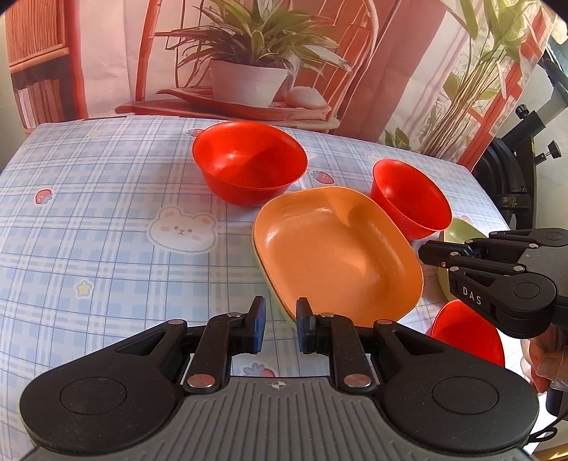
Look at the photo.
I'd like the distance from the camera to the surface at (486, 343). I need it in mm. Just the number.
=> 194
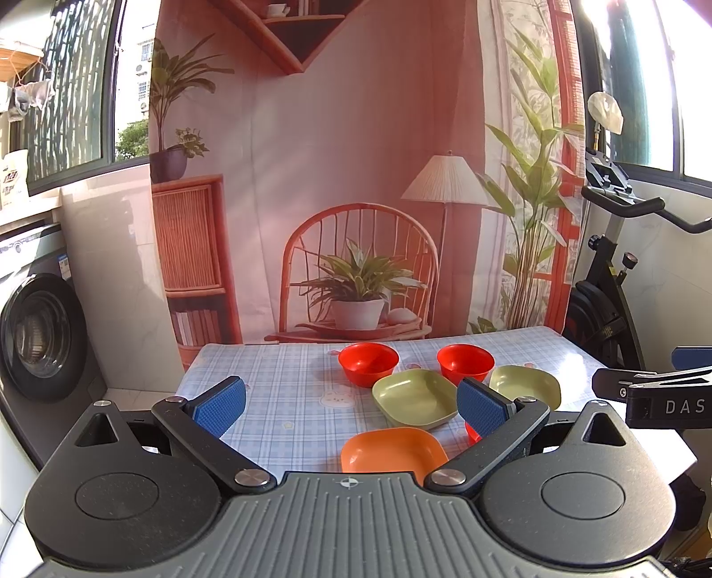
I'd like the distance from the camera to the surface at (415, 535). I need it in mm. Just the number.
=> 44
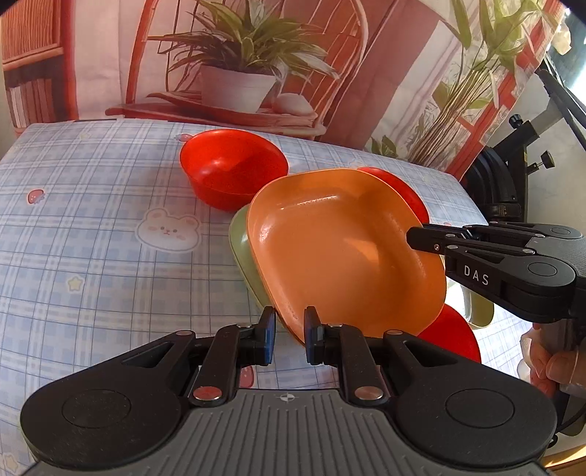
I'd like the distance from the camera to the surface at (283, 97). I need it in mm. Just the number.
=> 482
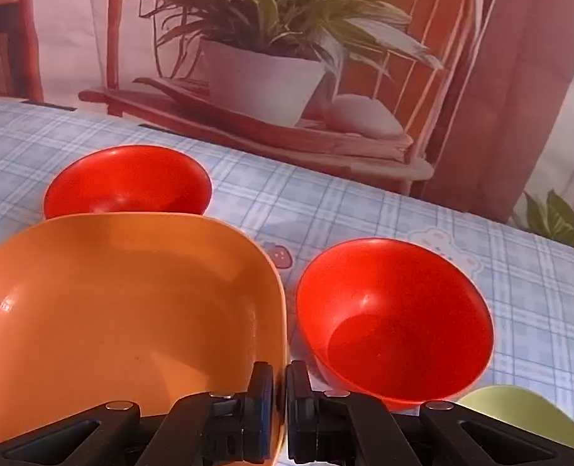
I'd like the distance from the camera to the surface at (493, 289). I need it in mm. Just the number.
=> 348
